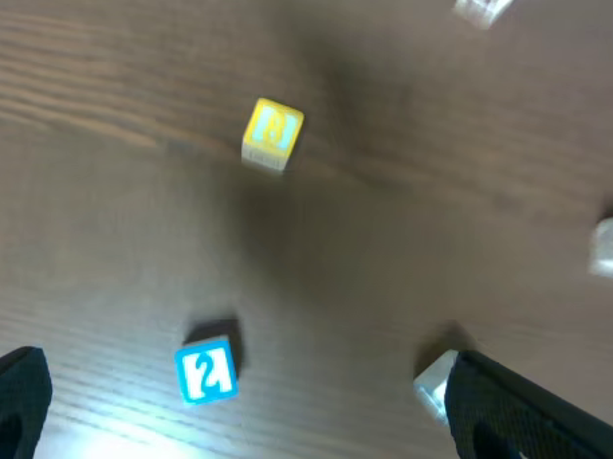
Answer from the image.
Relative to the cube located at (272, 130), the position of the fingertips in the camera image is lower.
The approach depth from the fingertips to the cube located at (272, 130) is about 18.8 centimetres.
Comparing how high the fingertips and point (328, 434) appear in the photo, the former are higher.
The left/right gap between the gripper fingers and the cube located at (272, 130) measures 1.8 centimetres to the right.
